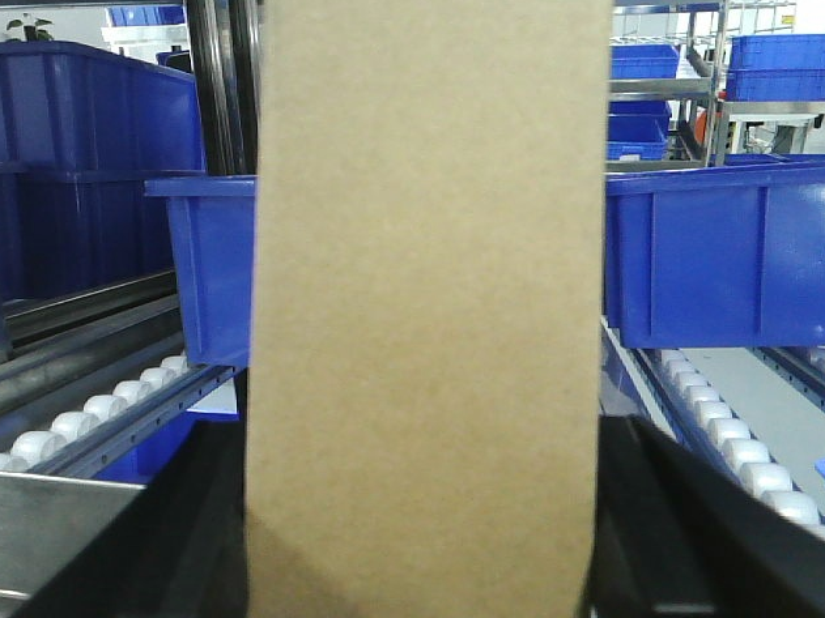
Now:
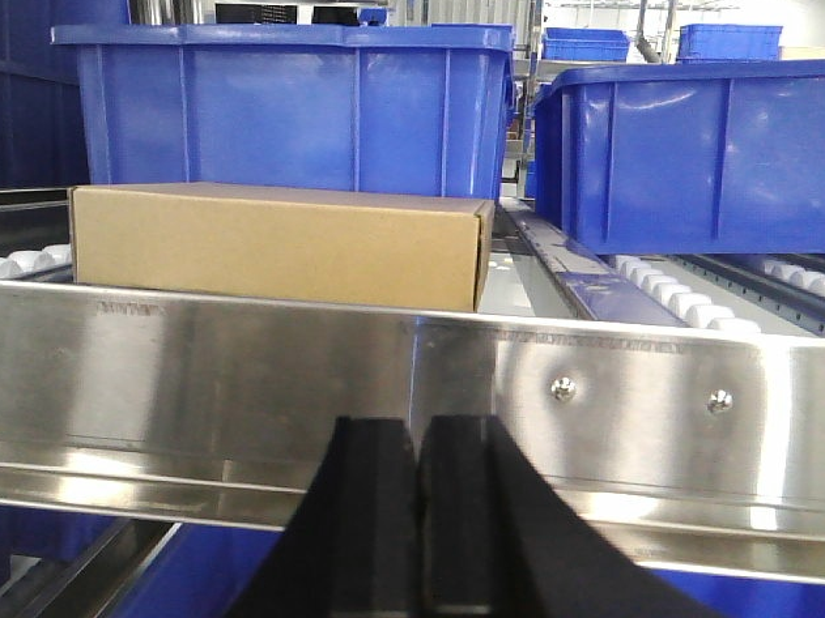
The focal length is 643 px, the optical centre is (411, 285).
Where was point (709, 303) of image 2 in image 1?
[745, 435]
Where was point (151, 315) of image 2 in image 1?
hidden
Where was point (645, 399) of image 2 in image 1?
hidden
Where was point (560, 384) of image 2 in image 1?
hidden
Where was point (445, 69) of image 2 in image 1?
hidden
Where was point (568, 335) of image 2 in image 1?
hidden
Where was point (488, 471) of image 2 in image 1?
on the gripper
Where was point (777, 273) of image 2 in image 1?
[821, 364]
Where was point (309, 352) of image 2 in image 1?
hidden
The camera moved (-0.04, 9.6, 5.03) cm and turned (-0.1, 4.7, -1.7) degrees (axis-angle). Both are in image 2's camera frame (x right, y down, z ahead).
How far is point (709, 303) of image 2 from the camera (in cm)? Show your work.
Match in image 1: (745, 435)
Lens distortion: small
Without the rotation = (745, 435) rotated by (0.1, -4.7, 1.7) degrees = (676, 437)
Shift in y = 437 - 303 = 134 px
Pixels from centre = 437 - 285 = 152 px
Depth = (focal length * move down - pixels from centre * move ahead) / shift = (643 * 9.6 - 152 * 5.03) / 134 = (6172.8 - 764.56) / 134 = 5408.24 / 134 = 40.4 cm
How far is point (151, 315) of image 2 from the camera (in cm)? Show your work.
Match in image 1: hidden, so can't triangulate
Estimated depth ~ 25.8 cm
